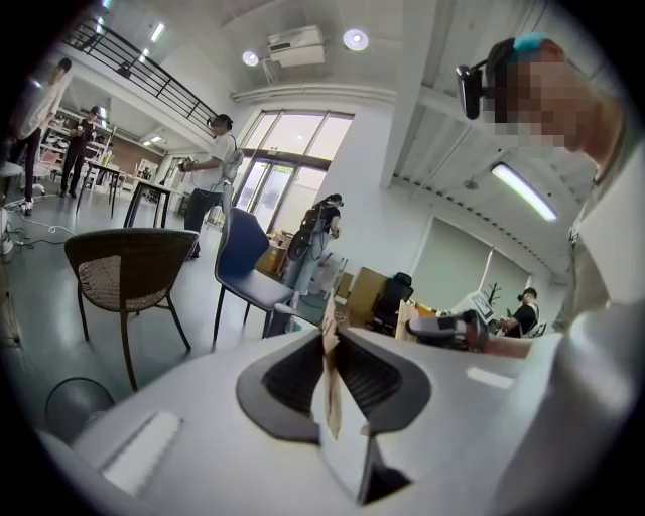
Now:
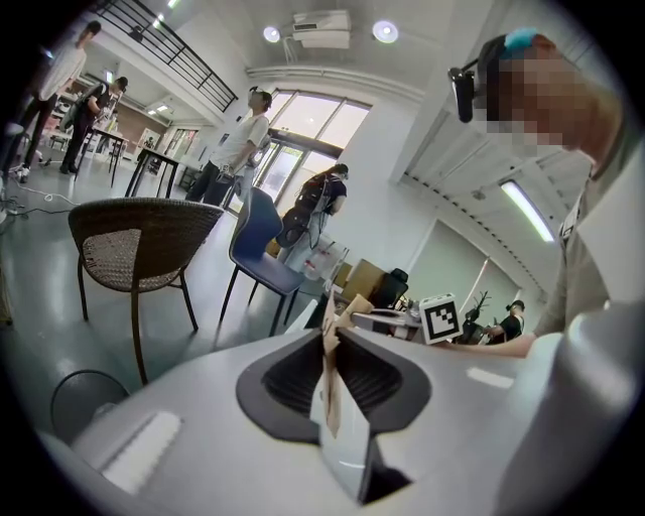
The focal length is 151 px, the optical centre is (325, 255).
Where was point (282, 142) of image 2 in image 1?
[273, 162]
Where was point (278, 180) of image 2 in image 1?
[273, 199]
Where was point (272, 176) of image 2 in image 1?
[267, 196]
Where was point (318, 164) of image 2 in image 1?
[310, 179]
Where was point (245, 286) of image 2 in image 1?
[237, 305]
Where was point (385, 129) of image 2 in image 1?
[369, 135]
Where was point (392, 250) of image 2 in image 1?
[393, 255]
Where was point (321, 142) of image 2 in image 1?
[310, 157]
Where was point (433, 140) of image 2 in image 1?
[416, 138]
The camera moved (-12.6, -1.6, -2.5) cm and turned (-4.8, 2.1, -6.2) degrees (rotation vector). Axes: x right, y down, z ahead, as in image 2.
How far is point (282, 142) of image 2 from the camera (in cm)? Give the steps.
In image 1: (273, 162)
Lens distortion: too large to triangulate
Estimated depth ≈ 333.5 cm
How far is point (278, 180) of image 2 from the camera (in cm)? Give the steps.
In image 1: (273, 199)
Lens distortion: too large to triangulate
Estimated depth ≈ 343.8 cm
